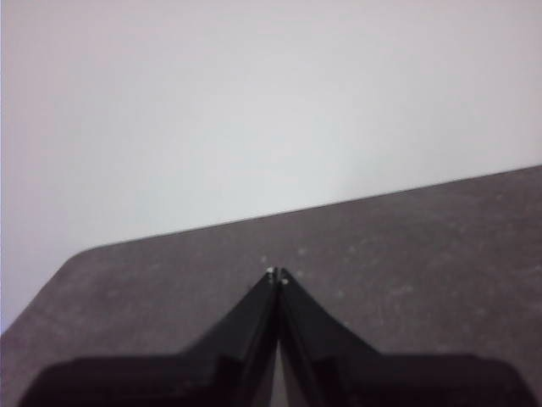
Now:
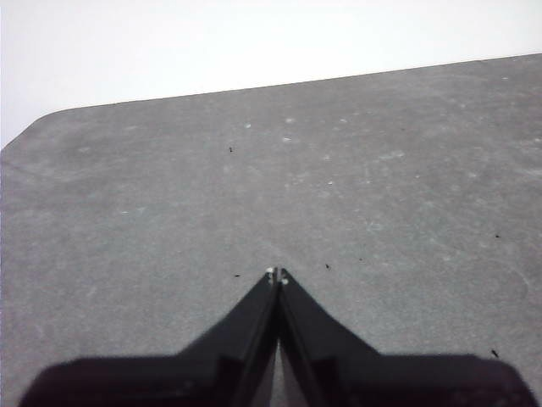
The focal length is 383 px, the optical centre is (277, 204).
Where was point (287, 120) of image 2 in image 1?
[300, 252]
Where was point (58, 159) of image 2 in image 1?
[88, 306]
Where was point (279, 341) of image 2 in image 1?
on the gripper
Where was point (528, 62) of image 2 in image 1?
[519, 177]
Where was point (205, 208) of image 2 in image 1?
hidden
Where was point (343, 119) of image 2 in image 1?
[352, 249]
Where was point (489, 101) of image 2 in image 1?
[486, 224]
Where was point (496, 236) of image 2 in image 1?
hidden
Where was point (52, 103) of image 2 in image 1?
[83, 242]
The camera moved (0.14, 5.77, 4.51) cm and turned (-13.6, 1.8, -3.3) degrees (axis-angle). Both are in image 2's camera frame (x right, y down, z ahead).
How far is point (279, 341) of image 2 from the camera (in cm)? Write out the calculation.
Match in image 1: it moves with the camera, so can't triangulate
Estimated depth ≈ 12.3 cm
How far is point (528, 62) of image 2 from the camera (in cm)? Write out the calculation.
Match in image 1: (519, 177)
Lens distortion: small
Without the rotation = (519, 177) rotated by (13.6, -1.8, 3.3) degrees = (516, 98)
Shift in y = 98 - 62 = 36 px
Pixels from centre = 98 - 204 = -106 px
Depth = (focal length · move down - pixels from centre · move ahead) / shift = (383 · 5.77 - (-106) · 4.51) / 36 = (2209.91 - (-478.06)) / 36 = 2687.97 / 36 = 74.7 cm
